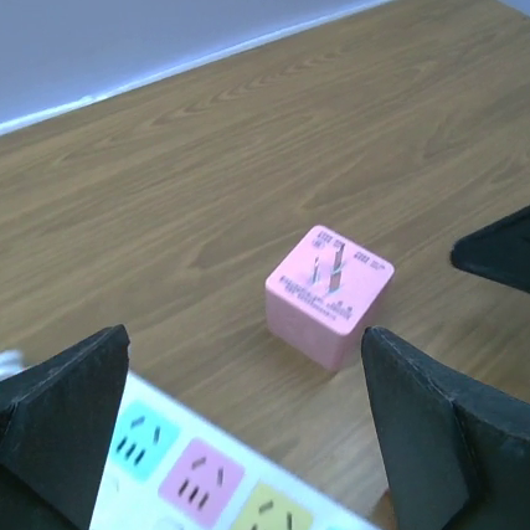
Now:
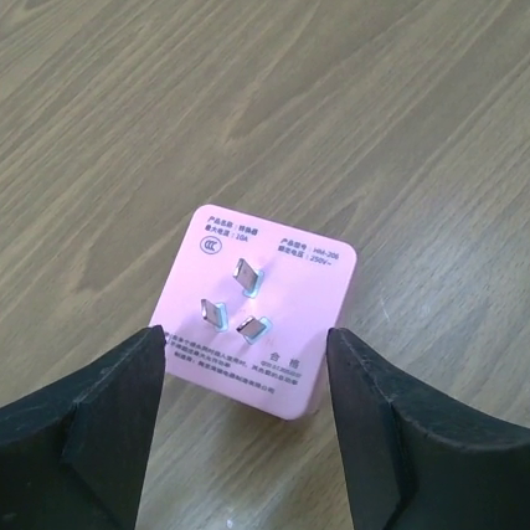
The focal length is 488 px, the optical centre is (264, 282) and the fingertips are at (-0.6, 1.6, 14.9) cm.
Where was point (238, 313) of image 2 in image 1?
[326, 278]
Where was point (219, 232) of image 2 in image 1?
[324, 239]
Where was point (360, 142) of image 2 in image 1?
[380, 228]
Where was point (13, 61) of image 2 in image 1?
[170, 136]
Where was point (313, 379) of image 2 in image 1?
[357, 320]
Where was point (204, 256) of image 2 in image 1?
[313, 248]
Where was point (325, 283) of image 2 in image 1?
[374, 278]
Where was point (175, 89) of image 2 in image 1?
[272, 175]
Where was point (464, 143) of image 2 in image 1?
[438, 242]
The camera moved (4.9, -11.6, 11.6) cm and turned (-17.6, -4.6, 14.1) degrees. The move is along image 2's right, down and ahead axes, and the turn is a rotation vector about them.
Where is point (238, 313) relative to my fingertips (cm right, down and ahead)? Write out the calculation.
In image 1: (326, 278)
Lens distortion: small
With the camera's turn undone = (326, 278) rotated by (17.6, 4.6, -14.1) degrees = (349, 101)
Parallax in y = 101 - 313 = -212 px
Pixels from centre = 101 - 282 = -181 px
Depth = (focal length · move down - pixels from centre · move ahead) / parallax = (488 · (-11.6) - (-181) · 11.6) / (-212) = (-5660.8 - (-2099.6)) / (-212) = -3561.2 / (-212) = 16.8 cm
Right of the camera = (x - centre x) · depth / focal length = (238 - 264) · 16.8 / 488 = -0.9 cm
Down from the camera = (y - centre y) · depth / focal length = (313 - 282) · 16.8 / 488 = 1.1 cm
From the fingertips = (right, down, depth) - fingertips = (-0.9, 1.1, 16.8) - (-0.6, 1.6, 14.9) = (-0.3, -0.5, 1.9) cm
Between the fingers? no
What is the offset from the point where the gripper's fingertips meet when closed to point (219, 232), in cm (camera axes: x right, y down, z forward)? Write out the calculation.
In image 1: (324, 239)
Lens distortion: small
With the camera's turn undone = (324, 239) rotated by (17.6, 4.6, -14.1) degrees = (338, 58)
Parallax in y = 58 - 232 = -174 px
Pixels from centre = 58 - 282 = -224 px
Depth = (focal length · move down - pixels from centre · move ahead) / parallax = (488 · (-11.6) - (-224) · 11.6) / (-174) = (-5660.8 - (-2598.4)) / (-174) = -3062.4 / (-174) = 17.6 cm
Right of the camera = (x - centre x) · depth / focal length = (219 - 264) · 17.6 / 488 = -1.6 cm
Down from the camera = (y - centre y) · depth / focal length = (232 - 282) · 17.6 / 488 = -1.8 cm
From the fingertips = (right, down, depth) - fingertips = (-1.6, -1.8, 17.6) - (-0.6, 1.6, 14.9) = (-1.0, -3.4, 2.7) cm
Between the fingers? no
